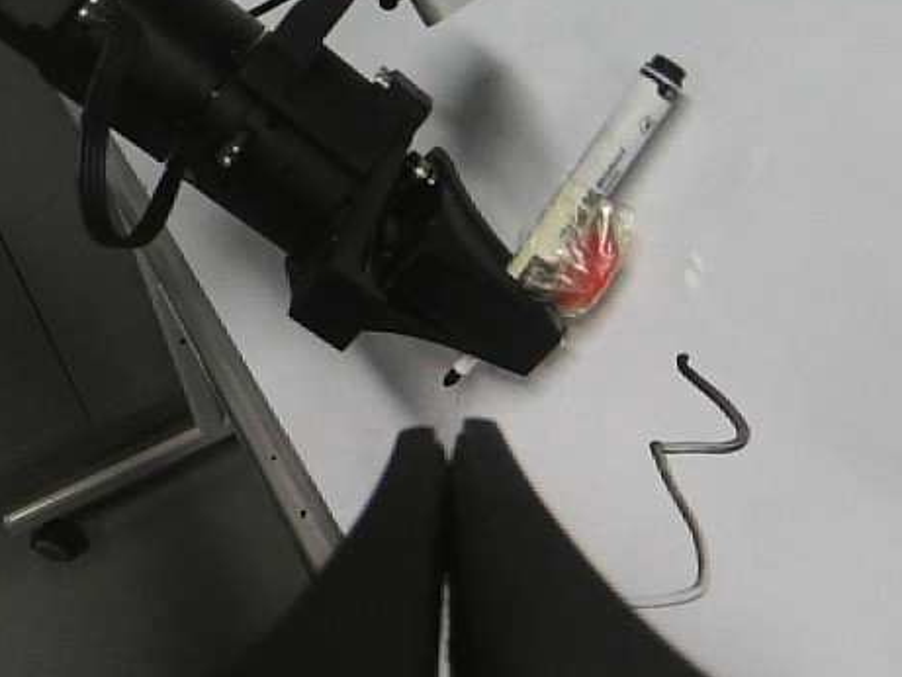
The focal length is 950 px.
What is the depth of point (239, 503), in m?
1.261
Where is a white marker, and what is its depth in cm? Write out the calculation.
Position in the image: (652, 94)
Edges: (540, 257), (674, 64)
Span in the image = √((674 - 540)² + (257 - 64)²) = 235 px
True span ≈ 8.1 cm
Depth = focal length × true span / span in the image = 950 × 8.1 / 235 = 32.7 cm
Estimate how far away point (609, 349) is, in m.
0.332
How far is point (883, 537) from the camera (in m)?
0.263
